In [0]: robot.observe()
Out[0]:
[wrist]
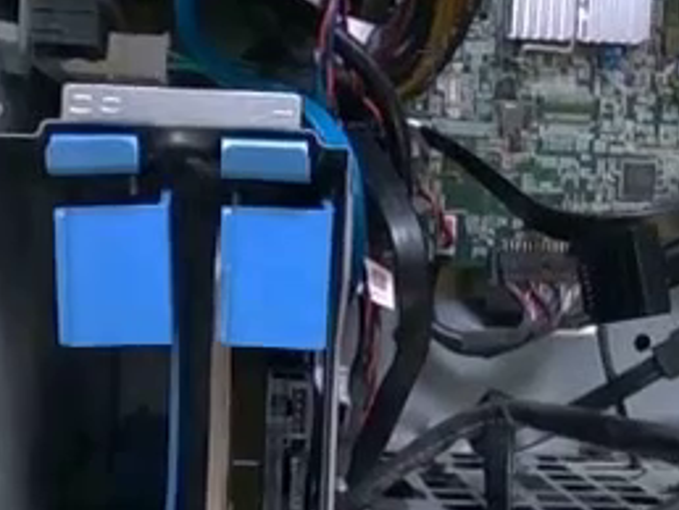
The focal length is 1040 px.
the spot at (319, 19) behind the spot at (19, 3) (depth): 47 mm
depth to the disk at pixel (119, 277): 190 mm
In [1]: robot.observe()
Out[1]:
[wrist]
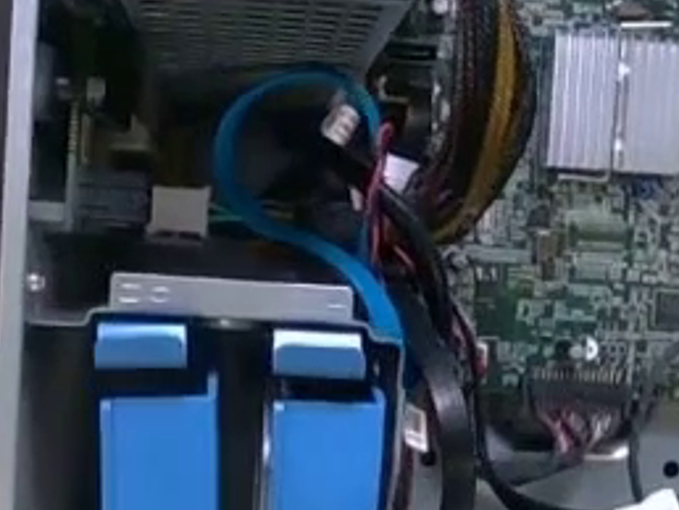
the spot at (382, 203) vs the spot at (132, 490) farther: the spot at (382, 203)
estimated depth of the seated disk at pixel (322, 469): 187 mm
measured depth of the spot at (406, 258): 253 mm
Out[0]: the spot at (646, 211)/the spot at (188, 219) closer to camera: the spot at (188, 219)
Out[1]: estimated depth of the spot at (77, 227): 198 mm
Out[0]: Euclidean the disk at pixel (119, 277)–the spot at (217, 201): 25 mm
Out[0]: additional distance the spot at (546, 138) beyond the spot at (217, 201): 135 mm
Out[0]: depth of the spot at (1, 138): 188 mm
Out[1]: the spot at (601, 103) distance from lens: 324 mm
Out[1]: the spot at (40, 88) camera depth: 179 mm
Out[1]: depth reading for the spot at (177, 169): 255 mm
